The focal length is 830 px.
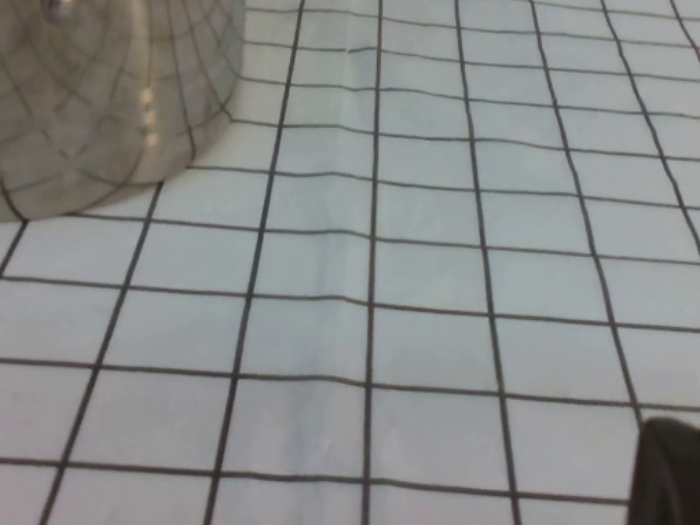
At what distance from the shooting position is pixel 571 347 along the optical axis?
0.319m

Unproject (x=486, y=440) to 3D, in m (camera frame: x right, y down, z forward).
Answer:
(0.047, 0.061, 0.286)

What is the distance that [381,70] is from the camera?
455 millimetres

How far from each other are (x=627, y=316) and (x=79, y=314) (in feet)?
0.699

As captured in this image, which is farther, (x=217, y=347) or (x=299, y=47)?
(x=299, y=47)

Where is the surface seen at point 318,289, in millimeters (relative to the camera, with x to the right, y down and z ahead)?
(-13, 11, 332)

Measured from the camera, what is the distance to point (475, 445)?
28.4cm

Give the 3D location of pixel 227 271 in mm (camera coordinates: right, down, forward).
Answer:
(-49, 4, 336)

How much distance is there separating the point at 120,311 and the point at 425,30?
0.266 meters

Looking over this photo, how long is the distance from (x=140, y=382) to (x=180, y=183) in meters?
0.112

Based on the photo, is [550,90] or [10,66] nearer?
[10,66]

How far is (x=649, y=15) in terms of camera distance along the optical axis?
0.525 metres

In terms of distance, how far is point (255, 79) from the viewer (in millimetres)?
440

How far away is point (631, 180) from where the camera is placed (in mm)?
400

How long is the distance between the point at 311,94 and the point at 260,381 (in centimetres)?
18.8

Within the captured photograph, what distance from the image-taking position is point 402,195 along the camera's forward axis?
378 millimetres

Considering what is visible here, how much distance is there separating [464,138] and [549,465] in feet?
0.615

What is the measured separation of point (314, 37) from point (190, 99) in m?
0.134

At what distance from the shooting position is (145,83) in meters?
0.335

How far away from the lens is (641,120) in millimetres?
438
